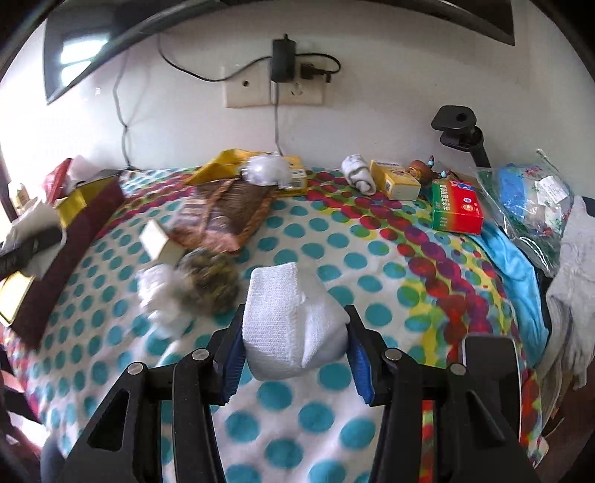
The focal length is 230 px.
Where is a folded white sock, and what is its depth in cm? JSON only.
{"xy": [286, 320], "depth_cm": 8.7}
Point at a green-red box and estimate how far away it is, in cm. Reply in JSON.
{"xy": [457, 206], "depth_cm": 24.6}
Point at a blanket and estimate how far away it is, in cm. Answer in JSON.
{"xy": [316, 409], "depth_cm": 13.1}
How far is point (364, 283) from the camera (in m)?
0.209
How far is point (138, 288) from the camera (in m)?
0.205
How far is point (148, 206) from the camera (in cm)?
32.4
